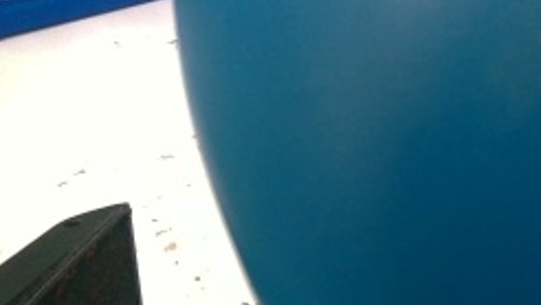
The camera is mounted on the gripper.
Question: What's the depth to pixel 7,229? Use a full sentence.
Answer: Pixel 7,229 is at a depth of 0.232 meters.

Question: At what distance from the camera does pixel 148,121 appear? Use a full sentence.
Answer: From the lens, pixel 148,121 is about 0.293 meters away.

Question: Guess how far pixel 177,119 is from the lens. Use a full sentence.
Answer: The distance from the camera to pixel 177,119 comes out to 0.293 meters.

